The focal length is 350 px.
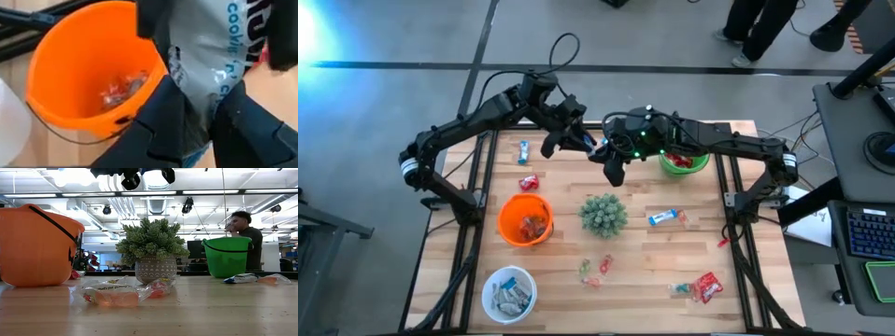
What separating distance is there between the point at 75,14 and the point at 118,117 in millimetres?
156

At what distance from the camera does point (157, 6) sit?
0.236ft

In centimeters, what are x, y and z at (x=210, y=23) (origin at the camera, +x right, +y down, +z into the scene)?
(1.4, -1.4, 8.0)

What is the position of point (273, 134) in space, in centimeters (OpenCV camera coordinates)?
(2.5, 1.0, 7.0)

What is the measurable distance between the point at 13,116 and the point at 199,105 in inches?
17.94

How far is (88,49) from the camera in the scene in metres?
0.477

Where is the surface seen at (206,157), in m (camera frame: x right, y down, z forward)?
(0.071, 0.089, 0.442)

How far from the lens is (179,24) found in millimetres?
81

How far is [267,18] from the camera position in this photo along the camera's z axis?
80 mm

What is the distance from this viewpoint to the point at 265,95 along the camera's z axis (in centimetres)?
45.6

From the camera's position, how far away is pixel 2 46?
641 millimetres

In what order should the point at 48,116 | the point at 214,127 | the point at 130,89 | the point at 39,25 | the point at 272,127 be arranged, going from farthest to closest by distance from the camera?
1. the point at 39,25
2. the point at 130,89
3. the point at 48,116
4. the point at 214,127
5. the point at 272,127

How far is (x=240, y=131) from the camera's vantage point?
7.4cm

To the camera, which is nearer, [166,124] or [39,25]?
[166,124]

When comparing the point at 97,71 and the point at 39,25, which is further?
the point at 39,25

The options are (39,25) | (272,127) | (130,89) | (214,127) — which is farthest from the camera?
(39,25)

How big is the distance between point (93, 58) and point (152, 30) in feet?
1.392

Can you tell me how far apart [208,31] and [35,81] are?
1.176 feet

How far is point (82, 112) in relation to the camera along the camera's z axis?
0.479 m

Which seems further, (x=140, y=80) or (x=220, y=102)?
(x=140, y=80)

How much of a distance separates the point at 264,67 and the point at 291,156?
0.437 m

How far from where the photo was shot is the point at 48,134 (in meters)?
0.535

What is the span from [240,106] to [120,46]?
1.328 feet
